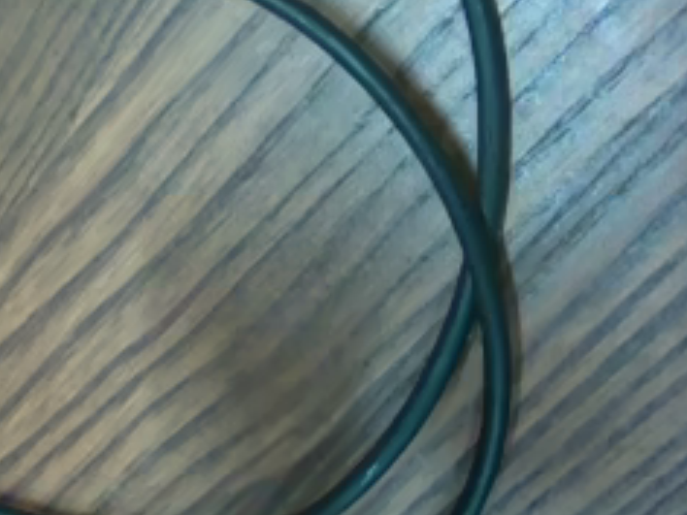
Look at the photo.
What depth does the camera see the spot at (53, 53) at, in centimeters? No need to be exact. The depth is 17 centimeters.
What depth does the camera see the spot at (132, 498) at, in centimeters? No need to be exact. The depth is 18 centimeters.
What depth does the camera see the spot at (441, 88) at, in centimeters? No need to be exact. The depth is 15 centimeters.
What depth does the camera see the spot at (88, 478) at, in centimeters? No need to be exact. The depth is 18 centimeters.
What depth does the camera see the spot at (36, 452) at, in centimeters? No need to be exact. The depth is 19 centimeters.
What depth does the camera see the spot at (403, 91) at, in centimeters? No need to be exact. The depth is 16 centimeters.
